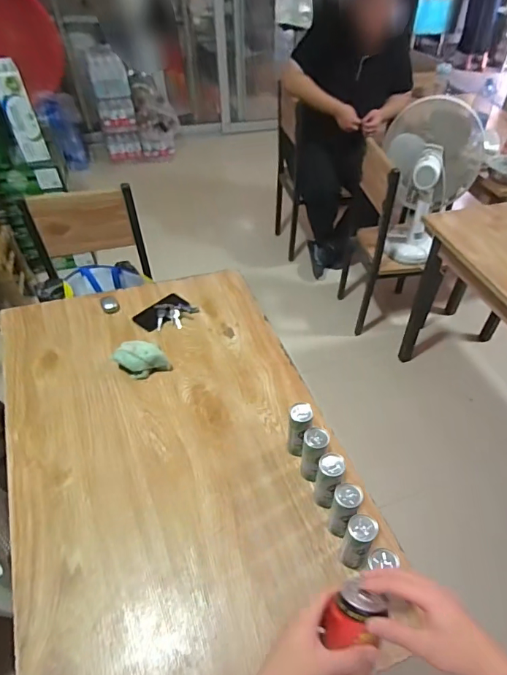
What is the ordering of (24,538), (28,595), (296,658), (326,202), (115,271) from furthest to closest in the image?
(326,202) > (115,271) > (24,538) > (28,595) > (296,658)

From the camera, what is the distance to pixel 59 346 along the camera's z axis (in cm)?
119.2

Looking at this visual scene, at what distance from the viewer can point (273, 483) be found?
87.3 centimetres

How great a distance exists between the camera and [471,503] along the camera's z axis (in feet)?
6.003

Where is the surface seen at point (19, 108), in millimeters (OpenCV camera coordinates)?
(-971, -921, 2181)

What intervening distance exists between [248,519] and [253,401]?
313mm

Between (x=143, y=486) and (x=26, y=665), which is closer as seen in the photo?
(x=26, y=665)

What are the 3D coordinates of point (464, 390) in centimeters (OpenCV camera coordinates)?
(102.7, 26.1, 195.4)

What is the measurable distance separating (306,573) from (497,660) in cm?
46.3

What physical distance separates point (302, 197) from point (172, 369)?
1667 millimetres

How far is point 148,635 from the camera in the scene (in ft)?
2.139

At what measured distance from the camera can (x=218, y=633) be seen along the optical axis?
2.147ft

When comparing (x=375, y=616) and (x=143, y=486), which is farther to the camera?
(x=143, y=486)

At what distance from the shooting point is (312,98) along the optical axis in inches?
90.00

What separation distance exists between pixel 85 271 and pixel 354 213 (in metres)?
1.595

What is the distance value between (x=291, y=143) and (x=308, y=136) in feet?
0.427

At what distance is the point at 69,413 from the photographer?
3.374ft

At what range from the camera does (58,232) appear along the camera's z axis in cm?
161.4

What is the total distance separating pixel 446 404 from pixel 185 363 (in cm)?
144.4

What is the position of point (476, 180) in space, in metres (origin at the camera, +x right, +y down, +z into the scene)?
(1.013, -0.678, 1.999)

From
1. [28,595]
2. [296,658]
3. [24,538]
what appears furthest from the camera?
[24,538]

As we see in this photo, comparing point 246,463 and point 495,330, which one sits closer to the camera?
point 246,463

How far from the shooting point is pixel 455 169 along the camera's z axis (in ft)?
6.586
